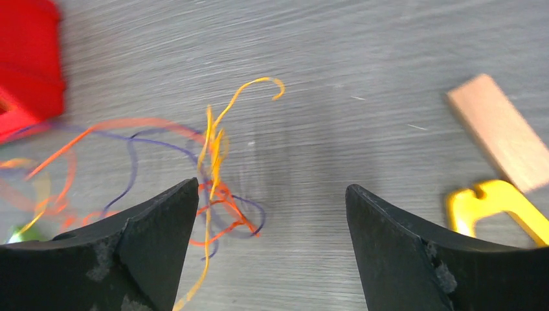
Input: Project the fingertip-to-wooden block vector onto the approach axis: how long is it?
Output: 3.3 centimetres more.
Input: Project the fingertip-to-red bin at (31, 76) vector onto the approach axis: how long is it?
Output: 16.6 centimetres more.
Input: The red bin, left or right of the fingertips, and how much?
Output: Close to 25.3 centimetres to the left.
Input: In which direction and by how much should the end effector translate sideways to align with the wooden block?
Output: For the wooden block: 14.9 centimetres to the right.
